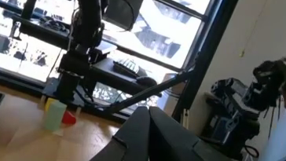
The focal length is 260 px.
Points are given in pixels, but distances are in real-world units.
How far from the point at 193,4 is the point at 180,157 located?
12.386 ft

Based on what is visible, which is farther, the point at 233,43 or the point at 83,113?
the point at 233,43

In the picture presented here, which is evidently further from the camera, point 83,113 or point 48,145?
point 83,113

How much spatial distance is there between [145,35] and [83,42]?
2953mm

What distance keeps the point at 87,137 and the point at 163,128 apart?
22.35 inches

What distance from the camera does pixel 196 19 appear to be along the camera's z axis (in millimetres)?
3678

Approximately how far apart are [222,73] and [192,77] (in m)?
2.62

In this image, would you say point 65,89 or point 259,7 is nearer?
point 65,89

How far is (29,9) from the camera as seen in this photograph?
1.17 meters

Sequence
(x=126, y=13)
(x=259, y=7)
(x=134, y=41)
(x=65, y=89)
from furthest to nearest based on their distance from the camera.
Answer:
(x=134, y=41), (x=259, y=7), (x=126, y=13), (x=65, y=89)

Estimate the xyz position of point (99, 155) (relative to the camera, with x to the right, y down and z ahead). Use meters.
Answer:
(-0.011, 0.019, 0.064)

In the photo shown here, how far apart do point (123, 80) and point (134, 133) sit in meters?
1.09

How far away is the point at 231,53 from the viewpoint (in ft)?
10.68

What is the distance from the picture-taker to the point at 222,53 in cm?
329.5

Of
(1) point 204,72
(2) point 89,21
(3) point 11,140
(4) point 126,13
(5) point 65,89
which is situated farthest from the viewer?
(4) point 126,13

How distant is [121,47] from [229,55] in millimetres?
1415

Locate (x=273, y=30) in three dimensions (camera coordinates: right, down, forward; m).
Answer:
(1.595, -0.620, 3.223)

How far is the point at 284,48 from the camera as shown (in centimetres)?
330.7

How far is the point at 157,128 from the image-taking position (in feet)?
0.27

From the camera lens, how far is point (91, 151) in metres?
0.56

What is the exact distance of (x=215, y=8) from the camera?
3537 mm

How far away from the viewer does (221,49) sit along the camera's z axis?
3.30 m

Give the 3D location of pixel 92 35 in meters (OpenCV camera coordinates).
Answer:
(-0.139, -0.122, 0.681)
